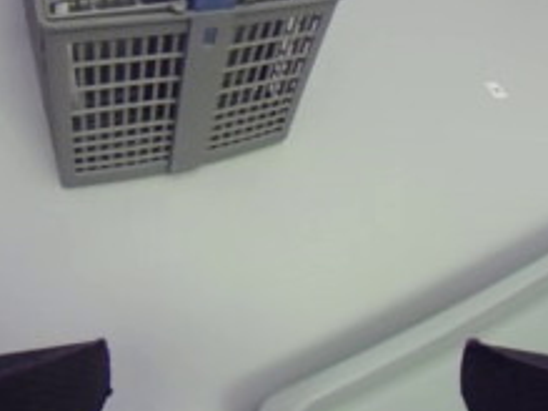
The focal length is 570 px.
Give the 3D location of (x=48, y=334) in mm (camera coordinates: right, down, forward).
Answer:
(-110, 62, 257)

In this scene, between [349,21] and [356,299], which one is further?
[349,21]

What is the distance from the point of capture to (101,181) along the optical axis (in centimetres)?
30.8

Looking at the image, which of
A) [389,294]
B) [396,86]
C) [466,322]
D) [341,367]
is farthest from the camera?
[396,86]

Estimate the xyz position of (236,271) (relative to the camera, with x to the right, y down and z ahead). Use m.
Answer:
(-0.020, 0.035, 0.301)

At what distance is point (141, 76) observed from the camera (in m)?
0.253

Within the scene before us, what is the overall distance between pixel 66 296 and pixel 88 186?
0.228 ft

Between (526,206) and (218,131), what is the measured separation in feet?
0.738

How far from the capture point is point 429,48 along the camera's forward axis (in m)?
0.466

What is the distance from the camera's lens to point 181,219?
0.313m

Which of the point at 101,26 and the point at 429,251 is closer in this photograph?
the point at 101,26

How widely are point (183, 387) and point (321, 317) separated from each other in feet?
0.269

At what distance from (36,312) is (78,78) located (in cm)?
11.5

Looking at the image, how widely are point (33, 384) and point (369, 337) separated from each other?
240 mm

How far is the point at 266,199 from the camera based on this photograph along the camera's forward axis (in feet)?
1.093

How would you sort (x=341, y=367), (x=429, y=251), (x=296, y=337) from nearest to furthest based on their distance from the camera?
1. (x=341, y=367)
2. (x=296, y=337)
3. (x=429, y=251)

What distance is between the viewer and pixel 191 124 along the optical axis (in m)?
0.291

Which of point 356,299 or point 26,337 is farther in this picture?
point 356,299

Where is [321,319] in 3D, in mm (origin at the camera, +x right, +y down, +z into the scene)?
(25, 60, 295)

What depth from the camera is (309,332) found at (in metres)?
0.288

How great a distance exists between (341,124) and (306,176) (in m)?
0.058

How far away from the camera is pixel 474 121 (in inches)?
16.53

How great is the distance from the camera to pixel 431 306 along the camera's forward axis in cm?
31.3
